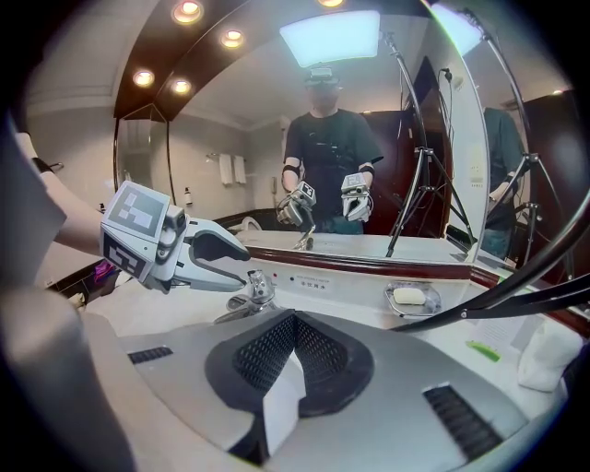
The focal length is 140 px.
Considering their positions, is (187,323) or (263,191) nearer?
(187,323)

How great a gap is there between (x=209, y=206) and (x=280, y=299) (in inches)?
60.73

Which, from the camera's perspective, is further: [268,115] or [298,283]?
[268,115]

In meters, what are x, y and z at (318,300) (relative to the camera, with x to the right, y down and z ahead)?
(0.056, 0.157, 0.339)

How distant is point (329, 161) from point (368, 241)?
0.500m

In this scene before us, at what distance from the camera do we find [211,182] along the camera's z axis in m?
1.418

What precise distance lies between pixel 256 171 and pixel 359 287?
6.823 feet

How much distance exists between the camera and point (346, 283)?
29.6 cm

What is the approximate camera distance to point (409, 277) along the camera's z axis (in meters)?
0.230

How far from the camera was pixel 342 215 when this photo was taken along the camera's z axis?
2.711 ft

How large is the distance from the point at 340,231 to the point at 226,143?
1.814 metres

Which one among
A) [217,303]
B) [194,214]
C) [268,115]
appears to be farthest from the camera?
[268,115]

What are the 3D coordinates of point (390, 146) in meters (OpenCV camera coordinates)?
(0.900, -0.892, 1.039)

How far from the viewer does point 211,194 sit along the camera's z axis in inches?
56.57

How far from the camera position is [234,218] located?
5.802 ft

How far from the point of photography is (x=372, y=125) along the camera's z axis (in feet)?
3.366

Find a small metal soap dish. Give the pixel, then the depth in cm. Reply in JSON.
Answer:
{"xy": [411, 297], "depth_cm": 19.3}

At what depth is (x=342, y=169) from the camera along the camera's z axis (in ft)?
2.384
